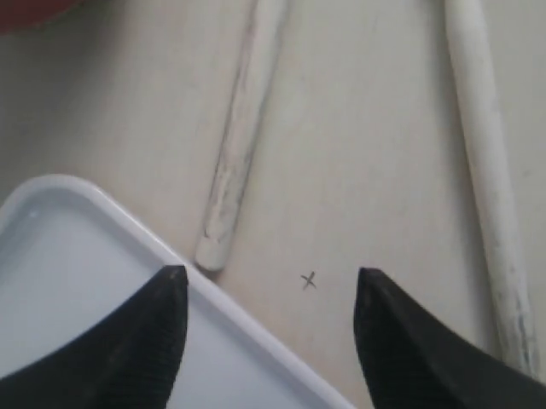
the white tray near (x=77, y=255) lateral side vs the fingertips ... left
remaining end effector advance to the white tray ... 8.1 cm
